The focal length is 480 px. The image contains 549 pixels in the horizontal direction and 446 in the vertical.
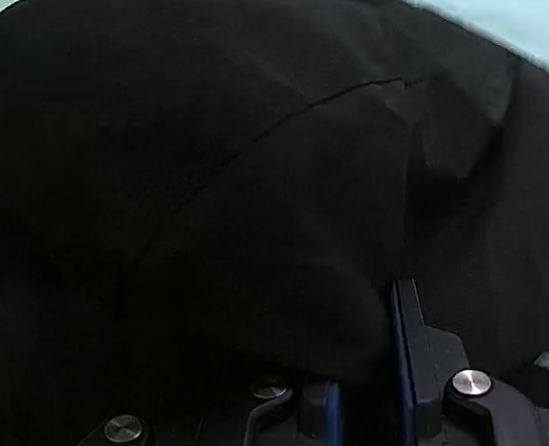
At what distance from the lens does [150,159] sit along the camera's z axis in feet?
0.321

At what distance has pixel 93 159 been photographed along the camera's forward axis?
0.099 meters

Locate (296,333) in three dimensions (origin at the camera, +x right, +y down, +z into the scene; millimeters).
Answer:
(4, 22, 92)

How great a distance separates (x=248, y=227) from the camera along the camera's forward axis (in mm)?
94

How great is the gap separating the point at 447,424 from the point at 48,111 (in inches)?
4.24

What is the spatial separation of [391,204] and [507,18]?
1.056ft

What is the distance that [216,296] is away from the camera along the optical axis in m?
0.094

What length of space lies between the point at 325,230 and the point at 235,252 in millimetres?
20

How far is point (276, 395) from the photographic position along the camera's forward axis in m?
0.083

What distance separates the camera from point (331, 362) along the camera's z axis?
91mm

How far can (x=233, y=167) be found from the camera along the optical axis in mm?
95

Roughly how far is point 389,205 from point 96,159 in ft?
0.226

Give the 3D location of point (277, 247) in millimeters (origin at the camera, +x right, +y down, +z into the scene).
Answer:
(1, 5, 94)

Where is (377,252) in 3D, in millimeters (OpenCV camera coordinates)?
(24, 7, 109)

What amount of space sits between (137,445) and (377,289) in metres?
0.064

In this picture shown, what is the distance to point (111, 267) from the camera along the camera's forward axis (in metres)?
0.097

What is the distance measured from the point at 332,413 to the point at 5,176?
0.305 feet

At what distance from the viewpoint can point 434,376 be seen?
0.263 feet
